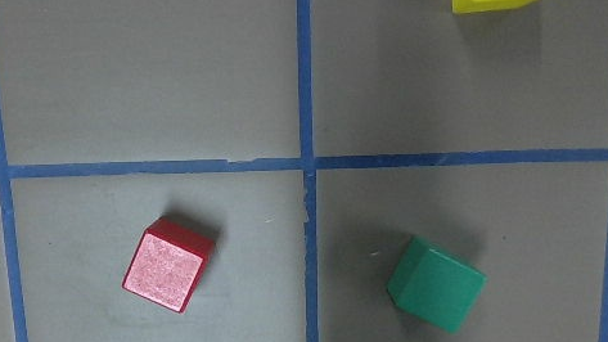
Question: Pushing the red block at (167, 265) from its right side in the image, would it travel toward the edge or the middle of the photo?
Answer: the edge

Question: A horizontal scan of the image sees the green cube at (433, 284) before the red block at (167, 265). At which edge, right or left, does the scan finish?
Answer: left

